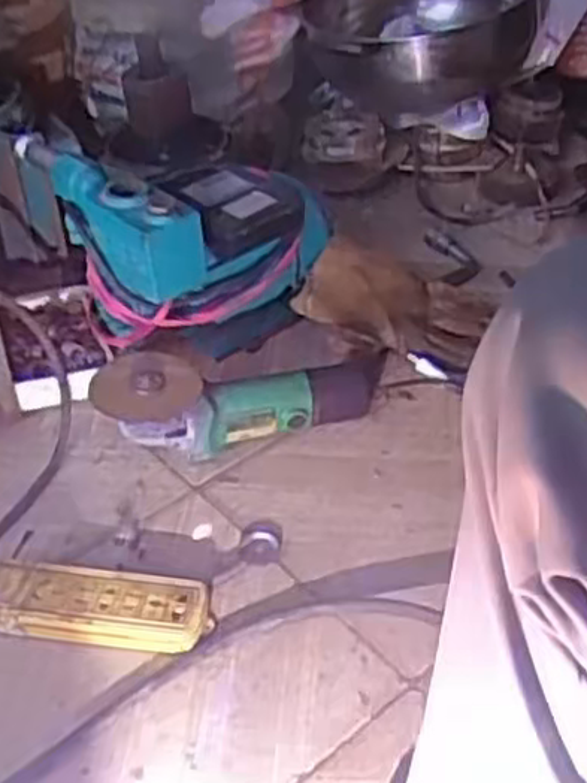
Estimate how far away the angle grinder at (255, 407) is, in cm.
95.6
